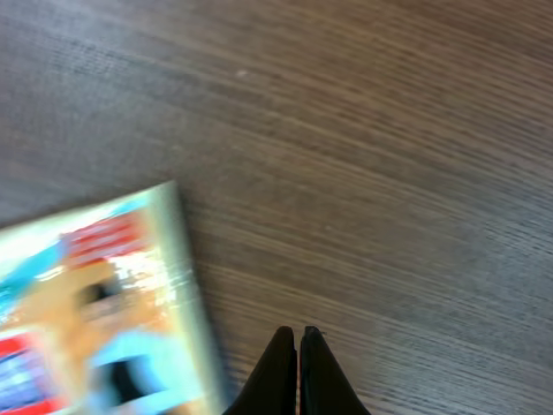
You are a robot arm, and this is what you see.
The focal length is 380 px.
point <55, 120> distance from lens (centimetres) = 17
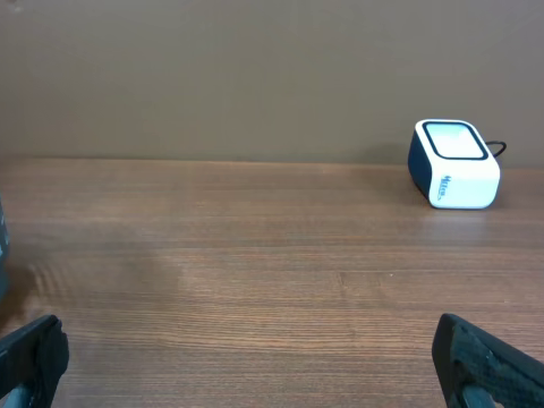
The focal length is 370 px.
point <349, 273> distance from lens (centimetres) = 38
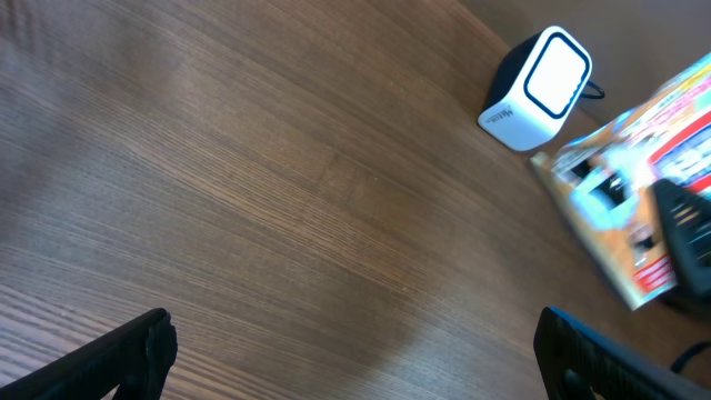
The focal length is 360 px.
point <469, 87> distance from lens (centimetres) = 46
